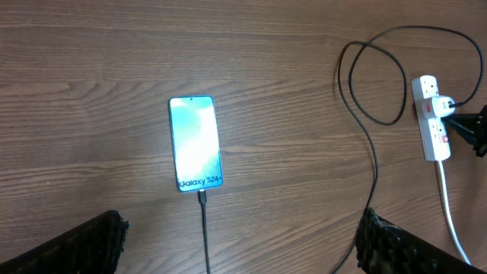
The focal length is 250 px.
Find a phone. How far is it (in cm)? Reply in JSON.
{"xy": [192, 109], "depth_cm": 41.5}
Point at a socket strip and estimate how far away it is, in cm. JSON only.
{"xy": [435, 143], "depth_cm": 58.1}
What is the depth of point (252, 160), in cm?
45.3
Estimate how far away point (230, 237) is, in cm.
42.6
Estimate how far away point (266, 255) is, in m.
0.445
